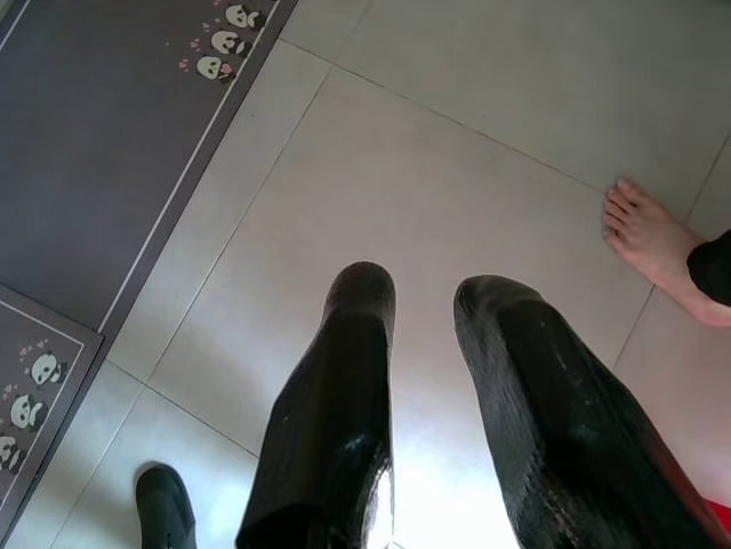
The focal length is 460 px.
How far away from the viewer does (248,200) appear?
697mm

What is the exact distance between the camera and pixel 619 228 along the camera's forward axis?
0.653 metres

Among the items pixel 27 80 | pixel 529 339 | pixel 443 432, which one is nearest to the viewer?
pixel 529 339

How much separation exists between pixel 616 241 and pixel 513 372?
0.678 metres

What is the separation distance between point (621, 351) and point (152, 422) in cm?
67.4

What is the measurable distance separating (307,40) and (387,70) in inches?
5.50

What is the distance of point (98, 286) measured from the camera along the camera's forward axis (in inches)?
27.24

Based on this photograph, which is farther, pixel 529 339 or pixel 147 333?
pixel 147 333

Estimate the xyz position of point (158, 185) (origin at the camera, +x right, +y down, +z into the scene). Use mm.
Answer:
(-324, -128, 710)

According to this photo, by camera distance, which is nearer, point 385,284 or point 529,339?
point 529,339

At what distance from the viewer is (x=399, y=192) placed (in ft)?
2.241

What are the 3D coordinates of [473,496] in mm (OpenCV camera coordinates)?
(145, 310, 620)

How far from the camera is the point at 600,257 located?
65.5 cm

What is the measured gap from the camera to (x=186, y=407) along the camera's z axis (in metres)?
0.656

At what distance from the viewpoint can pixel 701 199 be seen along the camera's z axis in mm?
662

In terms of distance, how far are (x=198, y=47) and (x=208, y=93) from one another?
85mm

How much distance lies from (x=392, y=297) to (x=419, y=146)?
632 millimetres

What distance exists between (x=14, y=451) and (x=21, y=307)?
0.210m

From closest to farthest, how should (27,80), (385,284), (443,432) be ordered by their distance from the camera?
(385,284) < (443,432) < (27,80)

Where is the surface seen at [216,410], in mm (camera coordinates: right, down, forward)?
(-214, 202, 653)

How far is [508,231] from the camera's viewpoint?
0.667 metres

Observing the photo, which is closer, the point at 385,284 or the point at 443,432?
the point at 385,284

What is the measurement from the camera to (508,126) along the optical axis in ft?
2.277
